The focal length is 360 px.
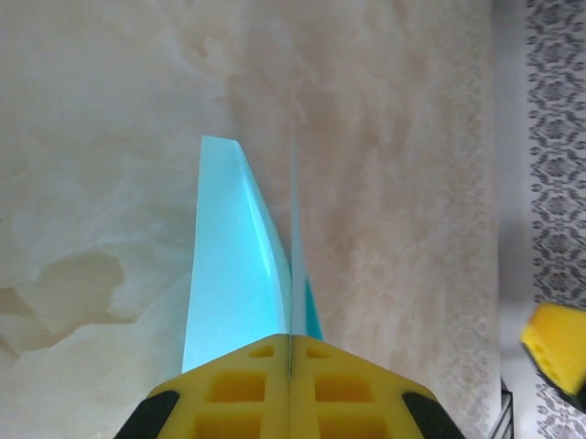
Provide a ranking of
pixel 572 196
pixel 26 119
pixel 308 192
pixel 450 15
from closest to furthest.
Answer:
pixel 26 119 < pixel 308 192 < pixel 450 15 < pixel 572 196

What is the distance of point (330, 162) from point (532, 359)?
195 mm

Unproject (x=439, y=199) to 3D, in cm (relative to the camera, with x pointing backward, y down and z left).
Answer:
(-36.1, -2.3, -15.3)

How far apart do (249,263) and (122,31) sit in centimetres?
10.2

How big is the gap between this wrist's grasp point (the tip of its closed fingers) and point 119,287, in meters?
0.068

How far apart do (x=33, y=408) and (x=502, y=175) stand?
2.225 ft

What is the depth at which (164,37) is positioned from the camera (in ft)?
0.457

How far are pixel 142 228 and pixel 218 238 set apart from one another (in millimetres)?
33

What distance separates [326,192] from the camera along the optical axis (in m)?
0.217

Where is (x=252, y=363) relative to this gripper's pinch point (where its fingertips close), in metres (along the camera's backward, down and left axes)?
(0.019, -0.005, 0.008)

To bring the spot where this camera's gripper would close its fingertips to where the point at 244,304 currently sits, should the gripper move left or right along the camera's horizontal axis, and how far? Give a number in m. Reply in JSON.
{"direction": "left", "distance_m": 0.019}

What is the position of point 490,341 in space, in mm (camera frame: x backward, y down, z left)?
(-505, 169, -288)

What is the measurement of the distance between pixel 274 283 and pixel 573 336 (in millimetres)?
206

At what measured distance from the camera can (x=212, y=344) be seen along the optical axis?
0.150 metres

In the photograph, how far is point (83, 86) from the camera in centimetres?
11.7

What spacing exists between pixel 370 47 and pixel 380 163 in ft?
0.278

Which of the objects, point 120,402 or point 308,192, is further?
point 308,192

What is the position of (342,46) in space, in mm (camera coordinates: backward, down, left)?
(-234, -115, -37)

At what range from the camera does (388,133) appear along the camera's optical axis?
0.280m

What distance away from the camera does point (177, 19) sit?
0.143m

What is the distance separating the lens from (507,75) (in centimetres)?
59.8

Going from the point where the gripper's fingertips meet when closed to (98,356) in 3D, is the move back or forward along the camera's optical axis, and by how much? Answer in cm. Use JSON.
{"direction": "forward", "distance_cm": 2.5}

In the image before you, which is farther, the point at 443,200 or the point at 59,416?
the point at 443,200

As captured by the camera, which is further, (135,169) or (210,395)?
(135,169)

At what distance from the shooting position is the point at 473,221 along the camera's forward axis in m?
0.453

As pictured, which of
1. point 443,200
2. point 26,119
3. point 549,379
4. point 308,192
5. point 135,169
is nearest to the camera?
point 26,119

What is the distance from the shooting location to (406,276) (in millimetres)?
300
